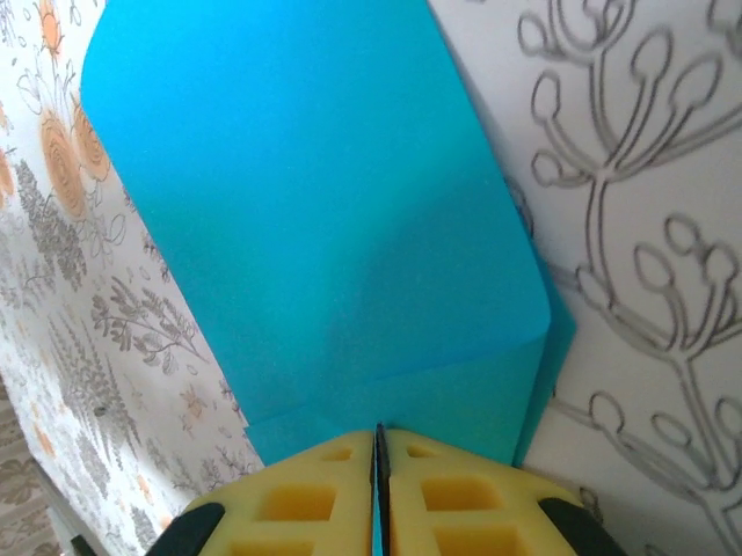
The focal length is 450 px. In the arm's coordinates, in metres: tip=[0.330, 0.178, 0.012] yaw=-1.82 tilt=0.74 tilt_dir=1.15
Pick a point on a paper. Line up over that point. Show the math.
Paper: pixel (336, 233)
Spot straight below the gripper: (385, 445)
Gap right in the picture ≈ -0.009 m
Gap up in the picture ≈ 0.044 m
Picture right, in the arm's axes = (cos(yaw), sin(yaw)) = (cos(-1.82), sin(-1.82)) = (-0.247, -0.969)
Picture up, in the arm's axes = (-sin(yaw), cos(yaw)) = (0.969, -0.247)
Move = gap right × picture right + gap up × picture up = -0.009 × (-0.247, -0.969) + 0.044 × (0.969, -0.247) = (0.045, -0.002) m
Goal = tip + move = (0.330, 0.178) + (0.045, -0.002) = (0.375, 0.176) m
Length of the move = √(0.045² + (-0.002)²) = 0.045 m
Lined up before the move (within 0.02 m)? 0.045 ≥ 0.02, so no
